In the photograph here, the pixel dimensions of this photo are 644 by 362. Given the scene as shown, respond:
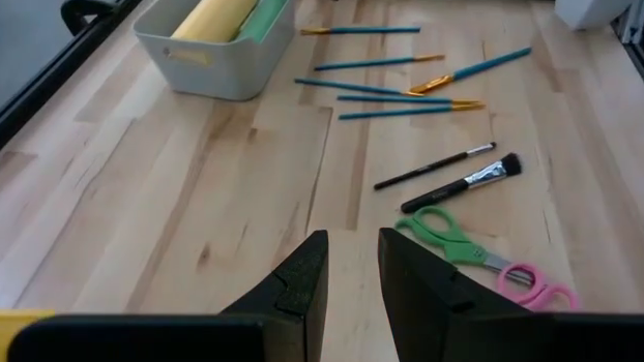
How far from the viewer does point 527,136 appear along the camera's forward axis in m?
0.356

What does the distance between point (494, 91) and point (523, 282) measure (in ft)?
0.775

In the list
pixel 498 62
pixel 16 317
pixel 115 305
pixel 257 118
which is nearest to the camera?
pixel 16 317

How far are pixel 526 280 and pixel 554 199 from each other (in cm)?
9.5

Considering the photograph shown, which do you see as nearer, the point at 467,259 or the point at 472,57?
the point at 467,259

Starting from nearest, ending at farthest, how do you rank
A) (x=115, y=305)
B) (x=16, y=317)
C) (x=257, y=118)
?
(x=16, y=317) → (x=115, y=305) → (x=257, y=118)

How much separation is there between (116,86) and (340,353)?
0.421 m

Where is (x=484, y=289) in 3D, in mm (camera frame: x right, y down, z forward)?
(32, 22, 66)

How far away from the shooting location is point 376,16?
50.5 centimetres

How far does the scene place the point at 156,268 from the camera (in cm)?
28.6

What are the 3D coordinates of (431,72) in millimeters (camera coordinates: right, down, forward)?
(137, -136, 423)

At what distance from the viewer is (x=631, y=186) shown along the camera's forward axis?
31.4 cm

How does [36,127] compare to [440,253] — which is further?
[36,127]

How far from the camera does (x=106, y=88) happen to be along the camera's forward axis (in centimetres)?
43.3

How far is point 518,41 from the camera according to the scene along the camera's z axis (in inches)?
17.85

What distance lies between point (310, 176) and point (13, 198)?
300 mm

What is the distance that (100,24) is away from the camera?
49.8 cm

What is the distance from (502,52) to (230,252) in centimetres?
42.2

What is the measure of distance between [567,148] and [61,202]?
51.8 cm

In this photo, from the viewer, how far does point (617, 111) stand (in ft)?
1.221

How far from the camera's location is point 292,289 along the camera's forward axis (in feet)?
0.217

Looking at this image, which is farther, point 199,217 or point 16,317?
point 199,217

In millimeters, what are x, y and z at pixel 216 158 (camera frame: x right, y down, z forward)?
(-111, -23, 356)
